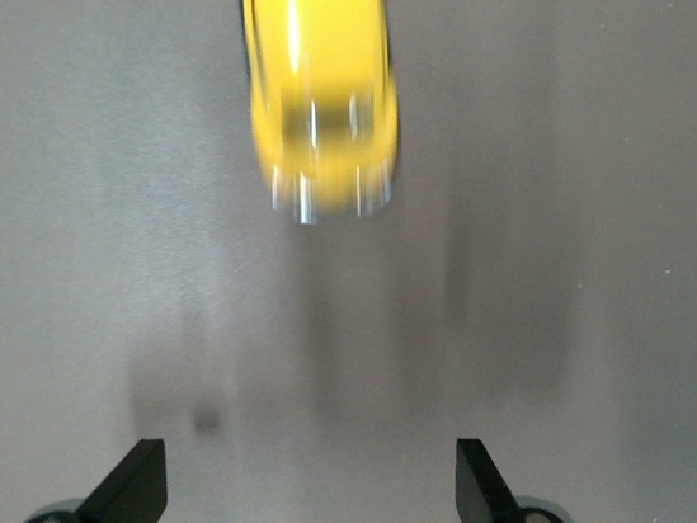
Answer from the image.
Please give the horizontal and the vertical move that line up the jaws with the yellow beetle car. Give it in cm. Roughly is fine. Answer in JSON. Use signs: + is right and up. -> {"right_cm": 0, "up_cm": 13}
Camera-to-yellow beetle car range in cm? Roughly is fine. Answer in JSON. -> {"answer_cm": 13}
